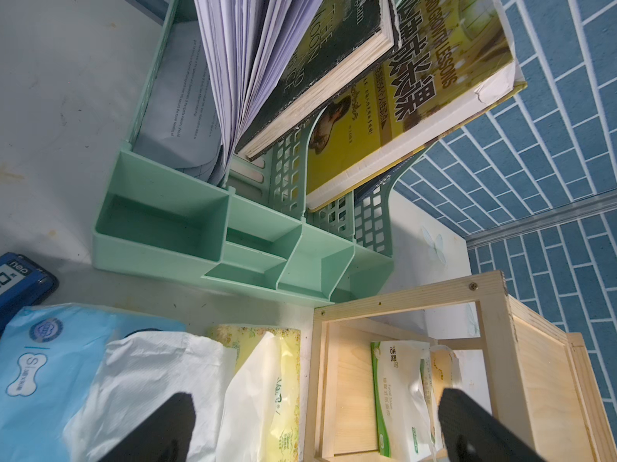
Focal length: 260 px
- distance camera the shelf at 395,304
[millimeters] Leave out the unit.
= 264
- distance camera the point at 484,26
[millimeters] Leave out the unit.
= 224
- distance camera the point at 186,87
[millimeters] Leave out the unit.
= 321
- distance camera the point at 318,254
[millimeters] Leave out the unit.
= 353
